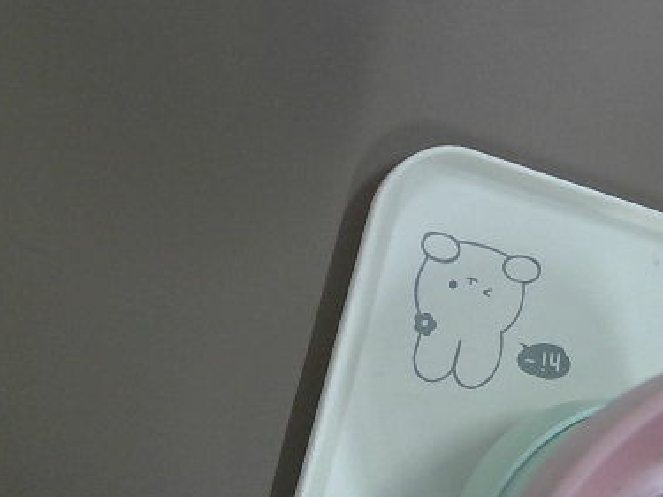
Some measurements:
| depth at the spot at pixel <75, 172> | 30 cm |
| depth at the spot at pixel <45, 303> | 30 cm |
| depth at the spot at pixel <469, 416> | 36 cm |
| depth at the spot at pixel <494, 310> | 36 cm |
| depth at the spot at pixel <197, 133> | 32 cm |
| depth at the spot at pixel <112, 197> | 31 cm |
